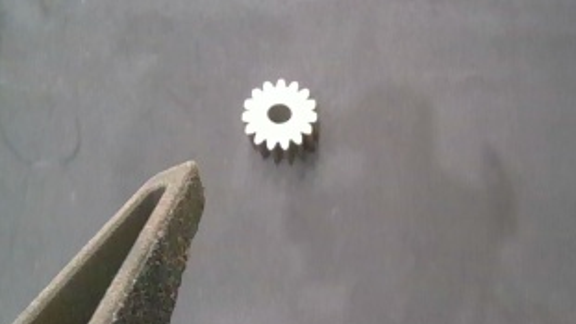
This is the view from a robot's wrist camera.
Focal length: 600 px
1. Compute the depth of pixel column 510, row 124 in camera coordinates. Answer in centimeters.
Pixel column 510, row 124 sits about 35.7 cm away.
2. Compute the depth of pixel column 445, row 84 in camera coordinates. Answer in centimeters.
Pixel column 445, row 84 sits about 37.2 cm away.
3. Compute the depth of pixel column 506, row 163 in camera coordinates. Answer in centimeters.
Pixel column 506, row 163 sits about 34.8 cm away.
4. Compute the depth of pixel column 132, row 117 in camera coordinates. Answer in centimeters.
Pixel column 132, row 117 sits about 38.7 cm away.
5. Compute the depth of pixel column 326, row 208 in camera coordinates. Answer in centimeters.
Pixel column 326, row 208 sits about 35.2 cm away.
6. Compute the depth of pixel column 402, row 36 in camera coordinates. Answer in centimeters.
Pixel column 402, row 36 sits about 38.8 cm away.
